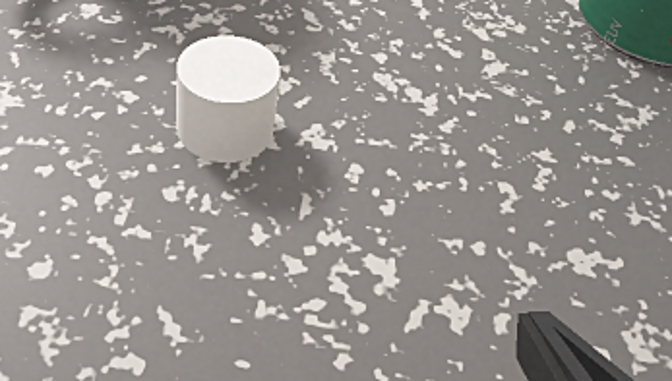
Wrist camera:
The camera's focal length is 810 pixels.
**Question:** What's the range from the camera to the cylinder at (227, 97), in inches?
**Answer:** 10.3 inches.

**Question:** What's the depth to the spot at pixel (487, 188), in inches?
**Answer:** 11.5 inches.

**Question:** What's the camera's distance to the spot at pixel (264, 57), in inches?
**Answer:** 11.0 inches.

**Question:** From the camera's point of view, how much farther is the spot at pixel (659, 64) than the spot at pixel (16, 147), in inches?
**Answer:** 3.0 inches.

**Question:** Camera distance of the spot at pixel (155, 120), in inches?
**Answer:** 11.5 inches.

